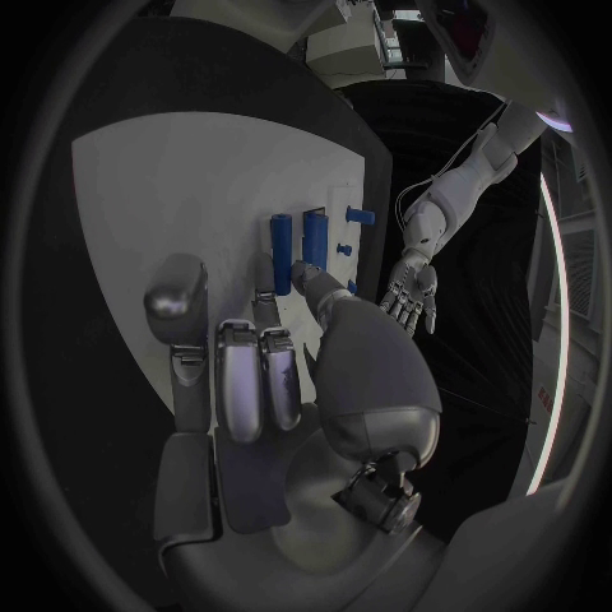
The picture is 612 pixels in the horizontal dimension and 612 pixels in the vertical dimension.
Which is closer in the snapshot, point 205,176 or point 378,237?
point 205,176

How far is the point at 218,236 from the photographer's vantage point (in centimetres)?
10.6

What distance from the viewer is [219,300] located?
0.119 m

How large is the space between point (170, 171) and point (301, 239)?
0.118 metres

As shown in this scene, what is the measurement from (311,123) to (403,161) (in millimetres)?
1269

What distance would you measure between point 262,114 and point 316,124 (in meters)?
0.086

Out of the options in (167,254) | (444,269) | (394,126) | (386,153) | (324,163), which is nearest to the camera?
(167,254)

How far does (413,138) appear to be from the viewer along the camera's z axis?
0.850 m

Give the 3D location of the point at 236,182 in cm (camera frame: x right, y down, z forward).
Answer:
(-4.6, -6.9, 10.5)

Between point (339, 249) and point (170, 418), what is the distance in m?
0.261

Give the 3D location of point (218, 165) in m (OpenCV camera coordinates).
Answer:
(-0.054, -0.073, 0.090)

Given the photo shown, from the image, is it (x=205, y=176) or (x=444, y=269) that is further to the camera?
(x=444, y=269)

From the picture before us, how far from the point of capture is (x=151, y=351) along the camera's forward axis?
0.081 m

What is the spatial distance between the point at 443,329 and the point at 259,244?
102.3 cm

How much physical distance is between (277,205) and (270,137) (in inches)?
1.94

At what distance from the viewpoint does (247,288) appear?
0.139 metres

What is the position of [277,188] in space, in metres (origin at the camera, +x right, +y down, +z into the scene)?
(-0.021, -0.082, 0.137)

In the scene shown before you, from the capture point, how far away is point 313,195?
180 millimetres

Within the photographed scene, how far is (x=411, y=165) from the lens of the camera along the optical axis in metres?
0.932

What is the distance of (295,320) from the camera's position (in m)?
0.215

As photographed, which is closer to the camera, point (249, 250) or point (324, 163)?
point (249, 250)

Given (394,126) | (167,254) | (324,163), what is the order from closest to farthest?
1. (167,254)
2. (324,163)
3. (394,126)

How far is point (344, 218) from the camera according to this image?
25.4 centimetres
